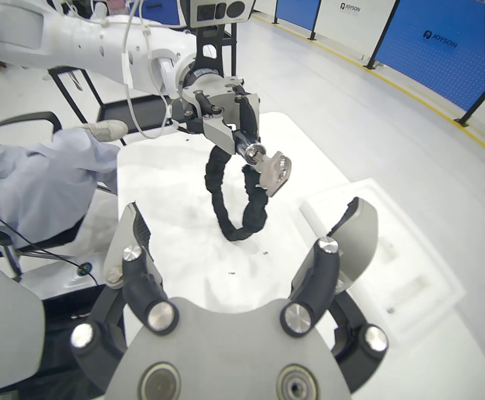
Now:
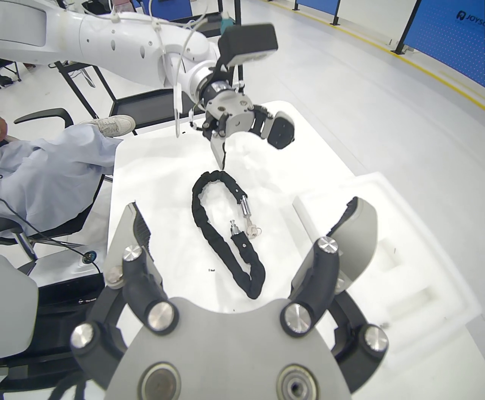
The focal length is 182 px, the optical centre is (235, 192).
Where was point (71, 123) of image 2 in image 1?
[59, 127]
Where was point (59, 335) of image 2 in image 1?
[54, 355]
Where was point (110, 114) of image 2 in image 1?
[98, 119]
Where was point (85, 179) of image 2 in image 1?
[85, 186]
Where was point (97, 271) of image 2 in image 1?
[94, 283]
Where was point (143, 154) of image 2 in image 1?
[147, 161]
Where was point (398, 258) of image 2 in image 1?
[394, 252]
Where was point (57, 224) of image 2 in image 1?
[50, 234]
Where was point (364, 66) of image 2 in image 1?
[340, 79]
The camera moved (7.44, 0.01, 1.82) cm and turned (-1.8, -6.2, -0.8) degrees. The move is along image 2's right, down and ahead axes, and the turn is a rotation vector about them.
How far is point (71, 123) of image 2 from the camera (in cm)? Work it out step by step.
Same point in image 1: (59, 127)
Lens distortion: too large to triangulate
Estimated depth ≈ 72.1 cm
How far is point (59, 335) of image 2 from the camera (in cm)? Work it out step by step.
Same point in image 1: (54, 355)
Lens distortion: too large to triangulate
Estimated depth ≈ 53.3 cm
